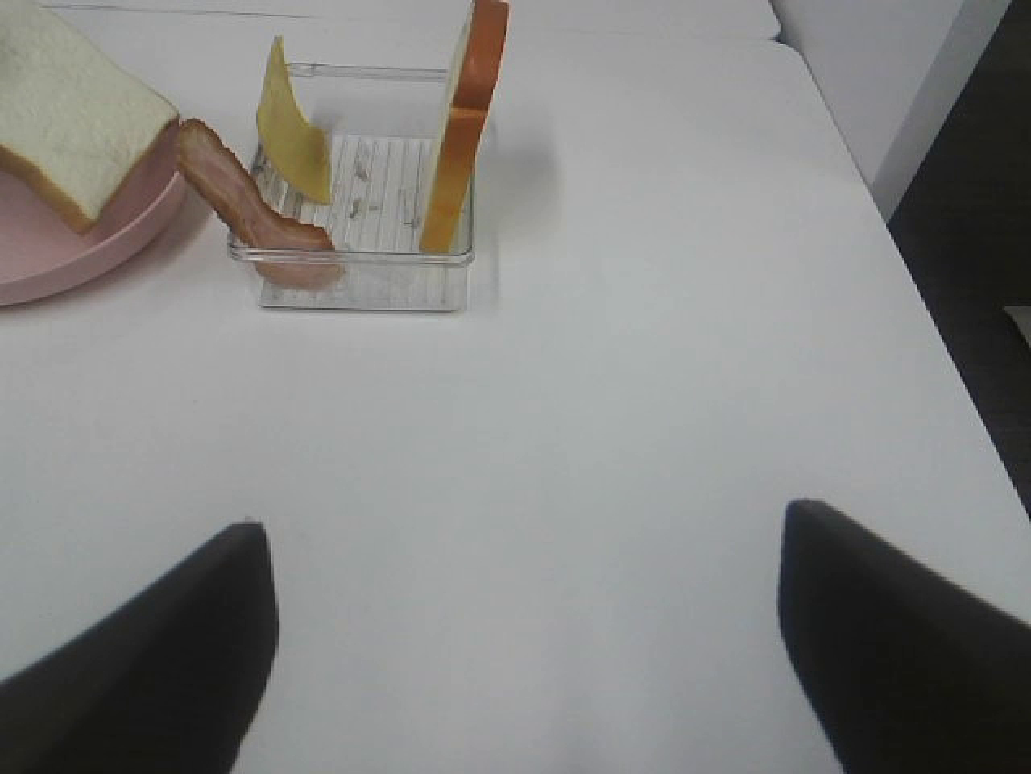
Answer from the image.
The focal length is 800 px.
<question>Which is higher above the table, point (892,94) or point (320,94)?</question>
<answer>Point (892,94).</answer>
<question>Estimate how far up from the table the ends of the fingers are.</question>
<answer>Around 23.2 cm.</answer>
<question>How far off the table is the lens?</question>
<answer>Around 34.4 cm.</answer>
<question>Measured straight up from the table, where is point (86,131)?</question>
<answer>Around 4.0 cm.</answer>
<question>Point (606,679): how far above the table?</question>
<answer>Around 0.0 cm.</answer>
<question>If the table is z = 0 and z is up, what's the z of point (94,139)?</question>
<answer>Around 3.5 cm.</answer>
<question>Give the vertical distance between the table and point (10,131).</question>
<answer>Around 5.3 cm.</answer>
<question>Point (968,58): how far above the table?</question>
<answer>Around 9.4 cm.</answer>
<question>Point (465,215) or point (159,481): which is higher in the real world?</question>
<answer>Point (465,215).</answer>
